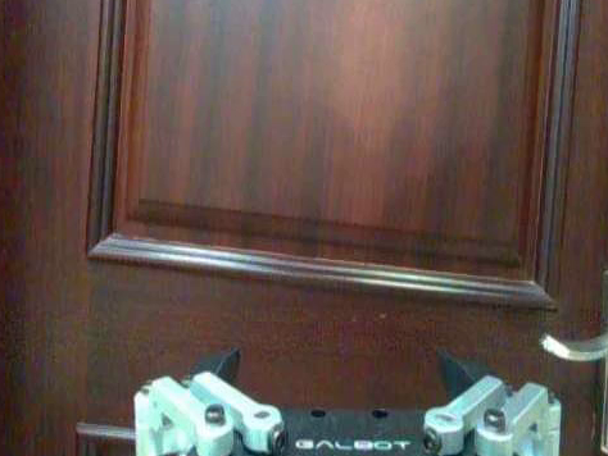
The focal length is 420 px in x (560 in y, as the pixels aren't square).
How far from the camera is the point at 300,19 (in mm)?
393

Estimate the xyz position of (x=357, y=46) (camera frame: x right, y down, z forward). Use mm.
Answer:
(50, -128, 391)

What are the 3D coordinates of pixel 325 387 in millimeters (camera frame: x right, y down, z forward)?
(20, 114, 397)

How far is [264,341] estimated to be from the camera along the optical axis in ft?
1.307

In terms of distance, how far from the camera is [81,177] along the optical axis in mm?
401

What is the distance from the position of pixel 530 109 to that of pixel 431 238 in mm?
130

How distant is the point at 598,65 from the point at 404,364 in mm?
278

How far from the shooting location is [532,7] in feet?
1.254

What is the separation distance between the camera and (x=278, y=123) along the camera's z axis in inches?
15.56

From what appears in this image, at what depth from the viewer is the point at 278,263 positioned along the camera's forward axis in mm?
397

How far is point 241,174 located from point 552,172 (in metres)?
0.293

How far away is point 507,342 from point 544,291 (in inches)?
1.99

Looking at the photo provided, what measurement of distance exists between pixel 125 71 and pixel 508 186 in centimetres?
37.2

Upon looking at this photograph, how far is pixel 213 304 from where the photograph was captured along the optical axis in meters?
0.400

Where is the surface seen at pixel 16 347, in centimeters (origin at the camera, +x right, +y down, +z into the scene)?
(-27.4, 8.6, 40.6)

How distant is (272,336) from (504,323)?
0.220m

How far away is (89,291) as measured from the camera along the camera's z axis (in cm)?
40.3

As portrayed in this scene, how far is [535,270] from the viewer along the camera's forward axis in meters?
0.387
